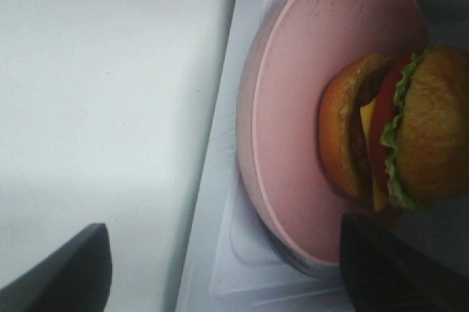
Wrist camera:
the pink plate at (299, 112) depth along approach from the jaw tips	0.17 m
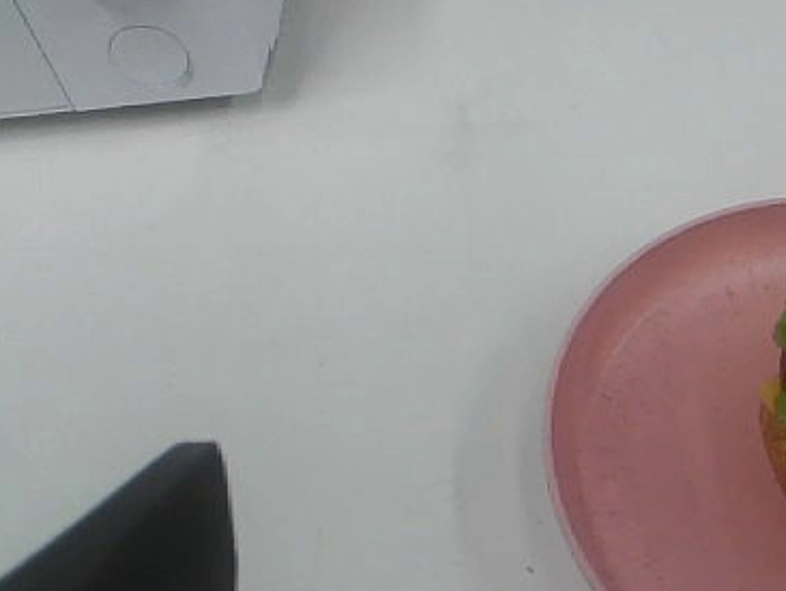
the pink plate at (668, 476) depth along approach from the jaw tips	0.23 m
